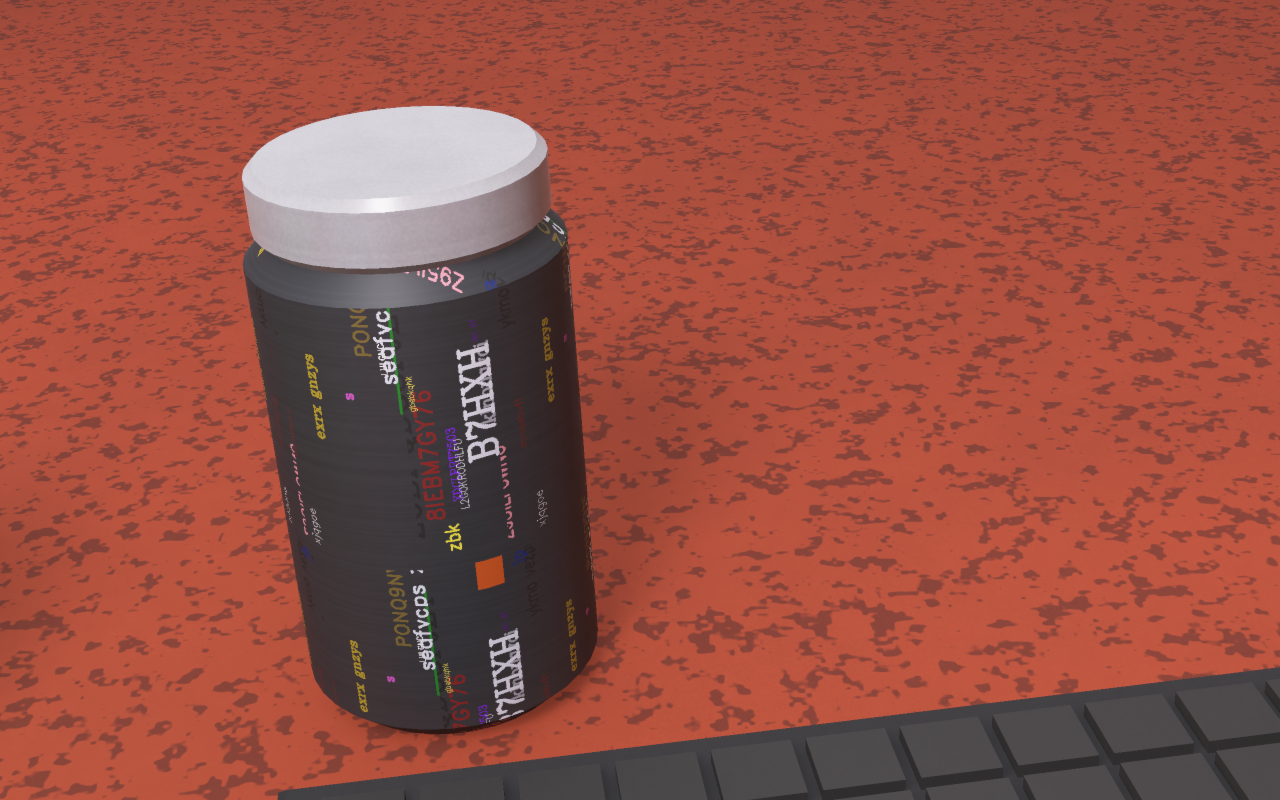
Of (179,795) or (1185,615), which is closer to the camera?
(179,795)

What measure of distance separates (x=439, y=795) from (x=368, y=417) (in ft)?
0.24

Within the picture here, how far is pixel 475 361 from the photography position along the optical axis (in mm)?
328

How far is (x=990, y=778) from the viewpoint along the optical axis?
1.072 feet

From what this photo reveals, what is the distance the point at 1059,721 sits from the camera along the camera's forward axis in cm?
33.7

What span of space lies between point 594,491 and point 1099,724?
0.17 m

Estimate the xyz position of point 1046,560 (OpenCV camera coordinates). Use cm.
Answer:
(10.0, 4.0, 42.0)

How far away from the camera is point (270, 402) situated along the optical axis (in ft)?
1.14

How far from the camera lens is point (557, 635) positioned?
1.204 ft

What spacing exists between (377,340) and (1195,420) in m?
0.26

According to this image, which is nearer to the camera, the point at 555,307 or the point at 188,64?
the point at 555,307

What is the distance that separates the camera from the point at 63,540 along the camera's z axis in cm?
45.4

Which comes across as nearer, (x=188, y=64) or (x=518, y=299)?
(x=518, y=299)

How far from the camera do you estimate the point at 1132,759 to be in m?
0.33

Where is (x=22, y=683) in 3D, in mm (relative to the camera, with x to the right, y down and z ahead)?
(-144, 66, 397)

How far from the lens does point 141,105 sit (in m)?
0.81

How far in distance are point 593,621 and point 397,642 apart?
50mm

